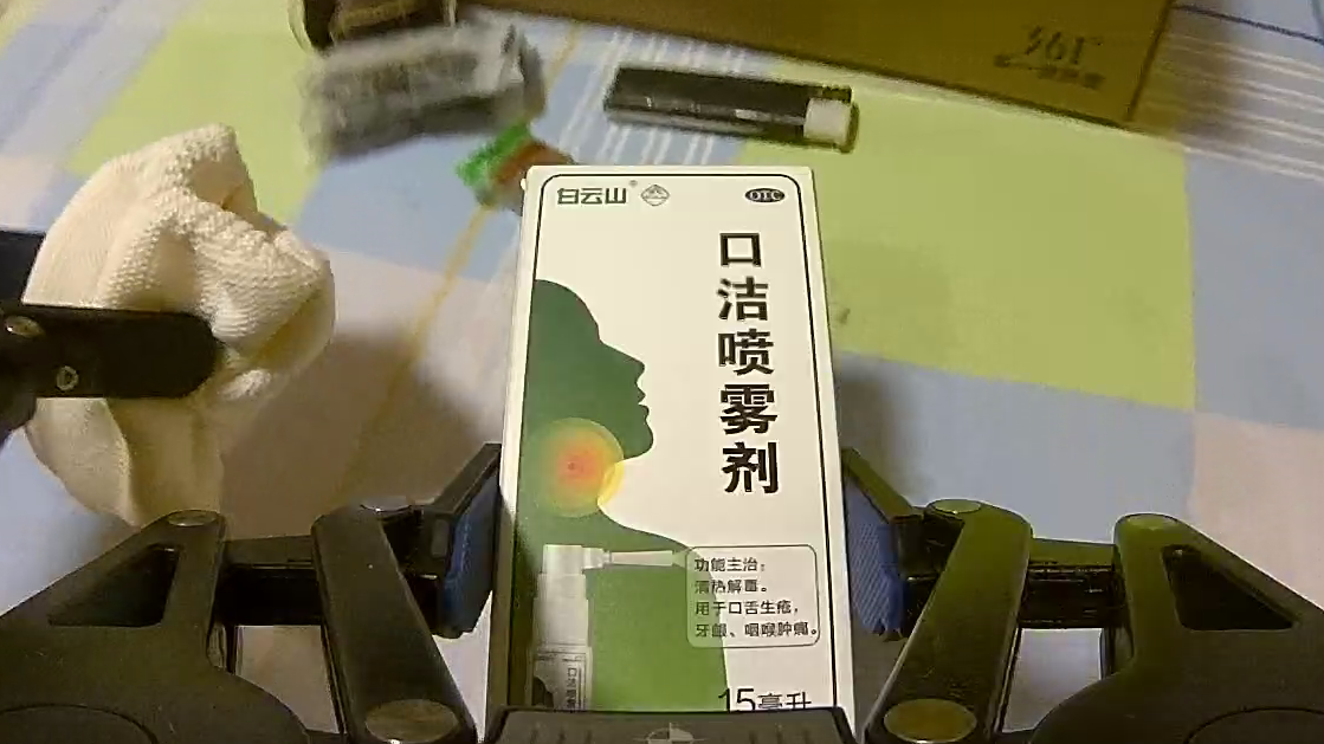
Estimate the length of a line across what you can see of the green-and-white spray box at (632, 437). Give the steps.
Real size ≈ 4.9 cm
Opposite edges: (504, 434), (837, 444)
Size in pixels = √((837 - 504)² + (444 - 434)²) = 333 px
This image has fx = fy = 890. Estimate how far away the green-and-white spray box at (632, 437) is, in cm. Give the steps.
Distance = focal length × real size / size in pixels = 890 × 4.9 / 333 = 13.1 cm
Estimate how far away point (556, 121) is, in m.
0.304
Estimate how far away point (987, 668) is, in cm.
6.4
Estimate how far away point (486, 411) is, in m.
0.243
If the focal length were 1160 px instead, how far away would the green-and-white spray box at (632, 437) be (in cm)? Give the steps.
Distance = focal length × real size / size in pixels = 1160 × 4.9 / 333 = 17.1 cm
